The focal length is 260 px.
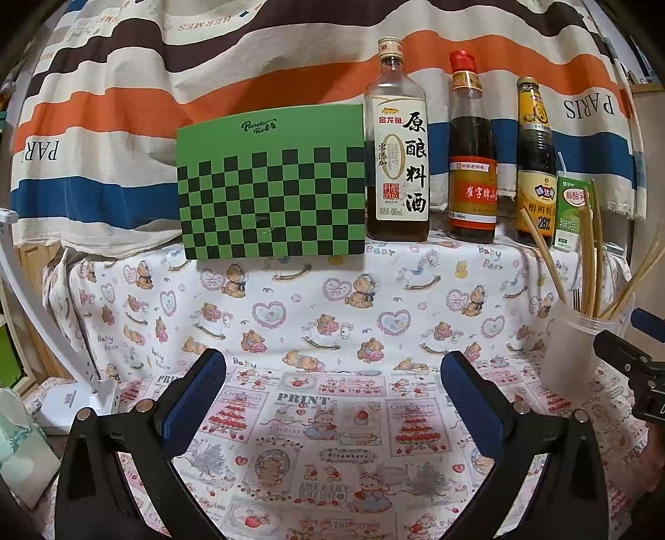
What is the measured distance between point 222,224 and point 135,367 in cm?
30.2

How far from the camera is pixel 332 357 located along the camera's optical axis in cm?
28.1

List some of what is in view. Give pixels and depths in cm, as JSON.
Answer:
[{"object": "green checked box", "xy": [272, 195], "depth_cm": 20.3}]

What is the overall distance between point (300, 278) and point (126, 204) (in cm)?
25.8

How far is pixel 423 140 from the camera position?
0.756ft

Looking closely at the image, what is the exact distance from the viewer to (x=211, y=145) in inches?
7.33

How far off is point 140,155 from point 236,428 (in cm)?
33.3

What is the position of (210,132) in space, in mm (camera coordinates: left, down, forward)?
(107, -129, 182)

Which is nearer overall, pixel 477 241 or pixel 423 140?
pixel 423 140

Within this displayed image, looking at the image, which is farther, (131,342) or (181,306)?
(131,342)

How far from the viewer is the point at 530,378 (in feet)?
0.74

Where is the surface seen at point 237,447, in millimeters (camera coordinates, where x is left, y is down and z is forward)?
(80, 146, 173)

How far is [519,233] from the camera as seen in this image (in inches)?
10.78

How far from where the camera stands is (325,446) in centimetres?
18.1

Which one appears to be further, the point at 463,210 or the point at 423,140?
the point at 463,210

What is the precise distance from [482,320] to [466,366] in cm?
22.1

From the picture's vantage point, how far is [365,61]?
10.64 inches

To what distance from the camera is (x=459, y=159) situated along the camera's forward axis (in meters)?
0.25
